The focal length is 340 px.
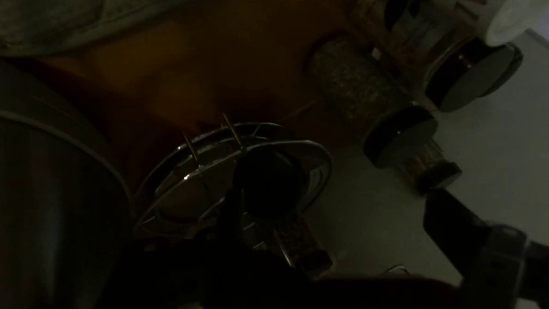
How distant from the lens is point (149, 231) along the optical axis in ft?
0.95

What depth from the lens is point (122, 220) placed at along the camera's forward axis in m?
0.18

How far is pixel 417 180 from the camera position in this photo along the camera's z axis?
32.8 centimetres

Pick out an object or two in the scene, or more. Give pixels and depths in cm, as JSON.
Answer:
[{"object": "upright jar", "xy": [298, 241], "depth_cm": 29.5}, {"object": "spice bottle", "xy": [270, 183], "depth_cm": 20.6}]

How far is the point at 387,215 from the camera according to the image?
1.102 ft

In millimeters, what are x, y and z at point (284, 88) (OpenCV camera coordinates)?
(8, -50, 259)

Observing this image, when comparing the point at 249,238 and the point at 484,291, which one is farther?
the point at 249,238

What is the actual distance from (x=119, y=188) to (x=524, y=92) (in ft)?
1.32

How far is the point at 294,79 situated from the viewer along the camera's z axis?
0.26 metres

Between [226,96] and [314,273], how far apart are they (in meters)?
0.16

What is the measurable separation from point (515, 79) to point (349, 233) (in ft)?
0.81

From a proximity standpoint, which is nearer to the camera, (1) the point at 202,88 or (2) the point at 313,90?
(1) the point at 202,88

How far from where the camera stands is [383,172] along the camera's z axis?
13.86 inches

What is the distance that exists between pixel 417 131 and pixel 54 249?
0.18 metres

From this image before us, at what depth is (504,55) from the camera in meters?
0.17

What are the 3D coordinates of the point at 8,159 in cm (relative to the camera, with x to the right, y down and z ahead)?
(-9.7, 0.2, 12.4)

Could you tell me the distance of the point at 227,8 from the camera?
7.24 inches

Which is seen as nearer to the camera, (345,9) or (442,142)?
(345,9)
